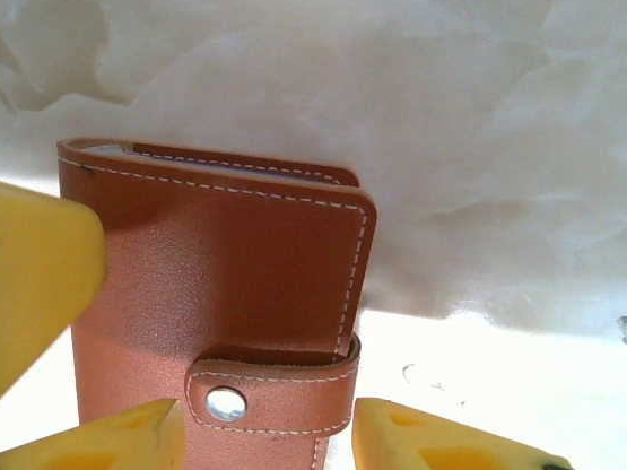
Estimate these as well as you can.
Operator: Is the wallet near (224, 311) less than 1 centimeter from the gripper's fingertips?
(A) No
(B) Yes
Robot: (A)
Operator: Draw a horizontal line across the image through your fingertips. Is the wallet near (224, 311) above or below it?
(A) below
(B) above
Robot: (B)
